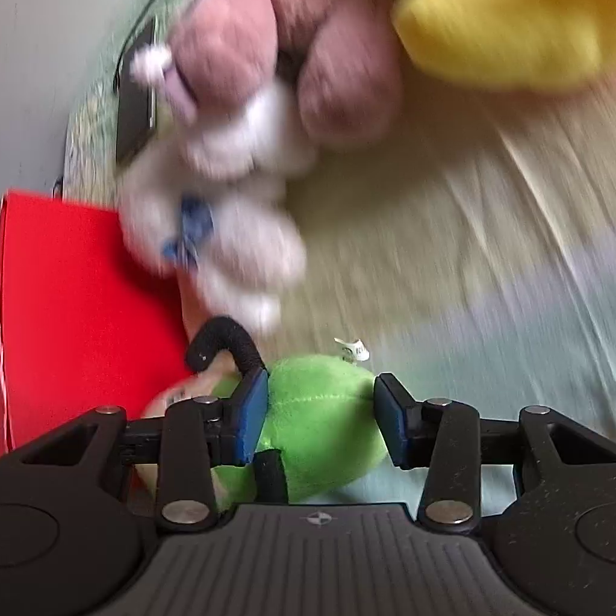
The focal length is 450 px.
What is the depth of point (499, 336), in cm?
15.4
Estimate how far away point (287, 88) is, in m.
0.180
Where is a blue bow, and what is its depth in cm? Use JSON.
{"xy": [196, 226], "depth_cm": 21.0}
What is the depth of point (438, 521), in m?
0.054
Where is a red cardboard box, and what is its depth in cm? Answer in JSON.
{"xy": [79, 330], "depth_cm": 24.1}
